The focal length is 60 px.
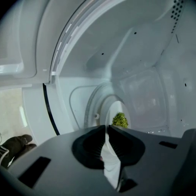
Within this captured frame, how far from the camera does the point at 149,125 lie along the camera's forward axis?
186mm

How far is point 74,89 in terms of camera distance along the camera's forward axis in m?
0.102

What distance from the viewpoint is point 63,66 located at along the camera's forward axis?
6.5 centimetres

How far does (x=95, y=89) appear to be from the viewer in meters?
0.138

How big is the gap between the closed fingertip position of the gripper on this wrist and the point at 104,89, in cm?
9.1

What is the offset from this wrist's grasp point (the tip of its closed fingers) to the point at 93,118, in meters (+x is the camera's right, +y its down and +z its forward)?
(-0.034, -0.010, 0.004)

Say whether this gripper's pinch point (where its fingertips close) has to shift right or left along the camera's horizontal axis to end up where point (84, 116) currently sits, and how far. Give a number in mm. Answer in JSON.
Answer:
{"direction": "left", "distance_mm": 49}

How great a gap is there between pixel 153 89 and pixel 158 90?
0.019 meters

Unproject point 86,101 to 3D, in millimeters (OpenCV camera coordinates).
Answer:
(-23, 6, 114)

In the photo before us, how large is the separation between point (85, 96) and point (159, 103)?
263 mm

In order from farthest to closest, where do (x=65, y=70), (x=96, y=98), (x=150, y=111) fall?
(x=150, y=111) > (x=96, y=98) > (x=65, y=70)

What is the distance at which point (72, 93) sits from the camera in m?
0.099

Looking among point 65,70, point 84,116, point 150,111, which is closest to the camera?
point 65,70

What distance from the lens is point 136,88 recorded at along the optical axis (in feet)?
0.652

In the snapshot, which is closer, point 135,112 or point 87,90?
point 87,90

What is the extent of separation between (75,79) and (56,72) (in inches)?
1.42

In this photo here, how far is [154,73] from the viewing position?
137 millimetres

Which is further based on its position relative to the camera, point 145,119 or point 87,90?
point 145,119

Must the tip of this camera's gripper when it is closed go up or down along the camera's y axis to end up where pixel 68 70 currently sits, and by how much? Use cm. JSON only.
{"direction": "up", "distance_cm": 9.1}

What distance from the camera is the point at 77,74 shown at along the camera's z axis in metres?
0.099

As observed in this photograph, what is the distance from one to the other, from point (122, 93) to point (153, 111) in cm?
15.3

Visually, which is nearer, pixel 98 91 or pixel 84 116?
pixel 84 116

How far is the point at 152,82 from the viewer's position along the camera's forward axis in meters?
0.152

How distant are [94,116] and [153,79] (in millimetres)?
234

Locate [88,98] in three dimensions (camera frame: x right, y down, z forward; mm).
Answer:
(-20, 0, 119)

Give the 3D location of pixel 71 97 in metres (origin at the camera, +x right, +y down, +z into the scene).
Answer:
(-0.045, 0.000, 0.096)

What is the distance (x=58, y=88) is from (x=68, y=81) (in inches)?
0.77
